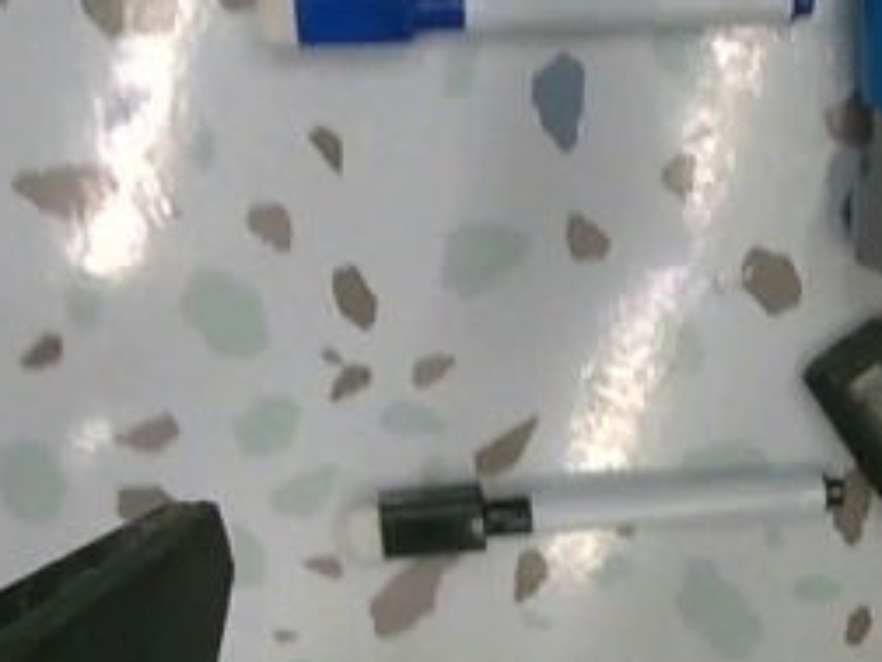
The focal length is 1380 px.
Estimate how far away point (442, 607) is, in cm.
32.0
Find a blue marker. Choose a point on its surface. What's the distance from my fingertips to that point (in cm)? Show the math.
Where the fingertips would meet: pixel (613, 537), depth ≈ 14.9 cm
Blue marker: pixel (355, 8), depth ≈ 27.0 cm
Ahead = object depth − fingertip depth = 27.0 − 14.9 = 12.1 cm
Right of the fingertips ≈ -5.2 cm
Down from the fingertips ≈ -8.9 cm
Straight-line distance = √(ahead² + right² + down²) = √(12.1² + (-5.2)² + (-8.9)²) = 15.9 cm
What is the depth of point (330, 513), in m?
0.311
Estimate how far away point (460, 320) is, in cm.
30.1
